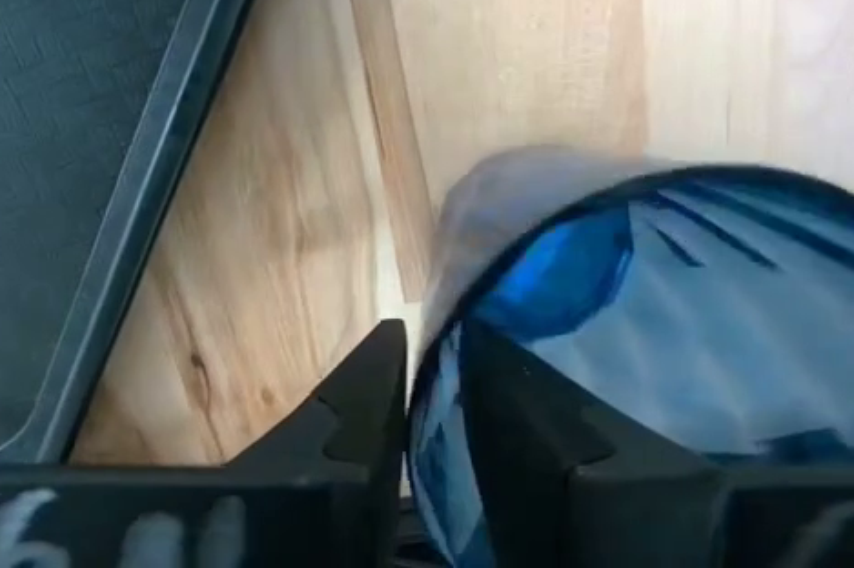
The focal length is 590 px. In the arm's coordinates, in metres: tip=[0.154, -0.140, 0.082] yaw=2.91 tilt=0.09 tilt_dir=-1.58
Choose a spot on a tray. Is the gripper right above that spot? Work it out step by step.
Tray: at (13, 60)
Where the gripper would land: (420, 227)
Error right in the image ≈ -0.129 m
Error up in the image ≈ 0.056 m
Image right, in the arm's axes = (cos(yaw), sin(yaw)) = (cos(2.91), sin(2.91)) = (-0.973, 0.230)
Image up, in the arm's axes = (-sin(yaw), cos(yaw)) = (-0.230, -0.973)
Move = error right × image right + error up × image up = -0.129 × (-0.973, 0.230) + 0.056 × (-0.230, -0.973) = (0.113, -0.084) m
Target = tip + move = (0.154, -0.140) + (0.113, -0.084) = (0.267, -0.224) m
Distance to move = √(0.113² + (-0.084)²) = 0.141 m
Lined up (within 0.02 m)? 0.141 ≥ 0.02, so no
